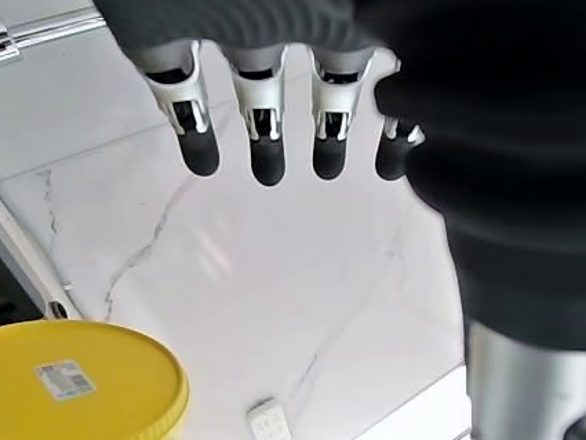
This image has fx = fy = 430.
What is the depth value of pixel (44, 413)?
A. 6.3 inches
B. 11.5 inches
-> B. 11.5 inches
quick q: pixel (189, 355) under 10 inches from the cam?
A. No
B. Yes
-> A. No
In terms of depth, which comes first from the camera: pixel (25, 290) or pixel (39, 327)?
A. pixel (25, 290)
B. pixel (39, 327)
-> B. pixel (39, 327)
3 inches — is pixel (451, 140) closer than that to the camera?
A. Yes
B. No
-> A. Yes
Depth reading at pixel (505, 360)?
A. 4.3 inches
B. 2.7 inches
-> B. 2.7 inches
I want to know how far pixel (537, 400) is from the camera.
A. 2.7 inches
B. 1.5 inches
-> A. 2.7 inches
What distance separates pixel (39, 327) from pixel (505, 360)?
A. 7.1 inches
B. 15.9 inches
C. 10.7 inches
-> B. 15.9 inches
